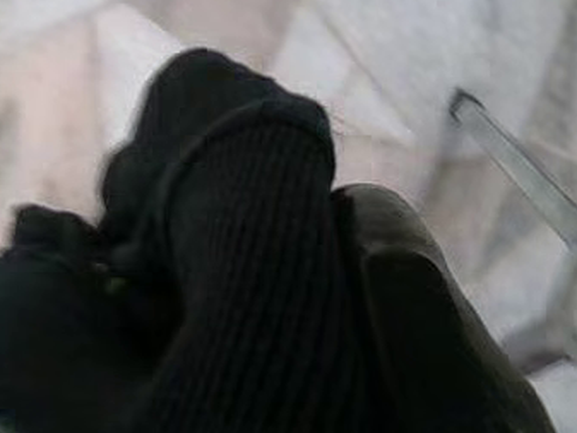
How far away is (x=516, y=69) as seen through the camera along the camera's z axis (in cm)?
74.0

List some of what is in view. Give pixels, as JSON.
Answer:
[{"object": "black garment", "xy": [172, 298]}]

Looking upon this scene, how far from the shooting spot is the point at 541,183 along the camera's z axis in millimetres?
509

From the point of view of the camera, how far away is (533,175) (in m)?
0.524

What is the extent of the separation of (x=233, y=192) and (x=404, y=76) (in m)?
0.658

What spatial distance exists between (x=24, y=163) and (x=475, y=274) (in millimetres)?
451

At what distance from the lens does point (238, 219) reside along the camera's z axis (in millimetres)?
66

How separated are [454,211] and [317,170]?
25.93 inches

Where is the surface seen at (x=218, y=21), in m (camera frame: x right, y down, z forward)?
(-0.067, -0.183, 0.649)

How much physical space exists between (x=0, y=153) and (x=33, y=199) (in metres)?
0.050

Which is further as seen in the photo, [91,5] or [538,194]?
[91,5]

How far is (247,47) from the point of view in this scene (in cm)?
65.6

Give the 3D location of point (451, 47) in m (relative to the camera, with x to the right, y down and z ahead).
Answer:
(0.160, -0.169, 0.717)

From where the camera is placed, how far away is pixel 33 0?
603 mm

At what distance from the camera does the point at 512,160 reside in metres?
0.572

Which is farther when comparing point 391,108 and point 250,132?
point 391,108

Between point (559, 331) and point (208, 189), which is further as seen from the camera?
point (559, 331)

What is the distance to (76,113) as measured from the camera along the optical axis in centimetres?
61.0
